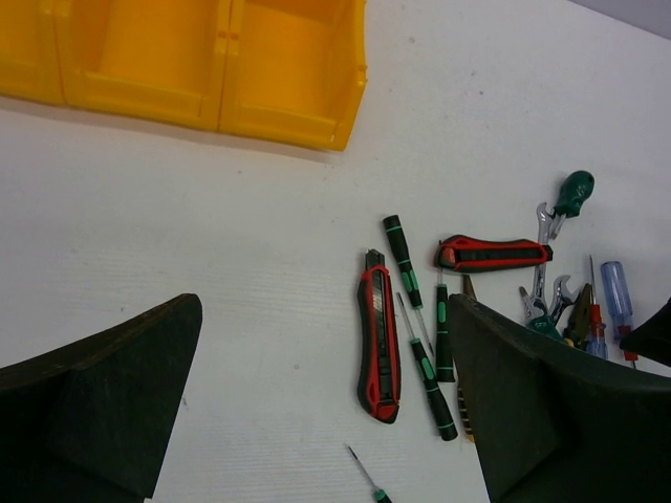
If the image is rotated 180 degrees, which side of the green-handled screwdriver seen at <392, 222> does the wrench seen at <564, 298> end up on: left or right?

left

Putting the wrench seen at <564, 298> into the spot the green-handled screwdriver seen at <392, 222> currently occupies means moving it which way in the image, left or right?

left

Reading the image line by line, starting at the top like a page of text, which of the black-handled screwdriver seen at <446, 427> or the thin shaft seen at <399, 296> comes earlier?

the thin shaft

If the gripper moves left in the camera's view, relative to the thin shaft seen at <399, 296> is it heading toward it or away from it?

away from it

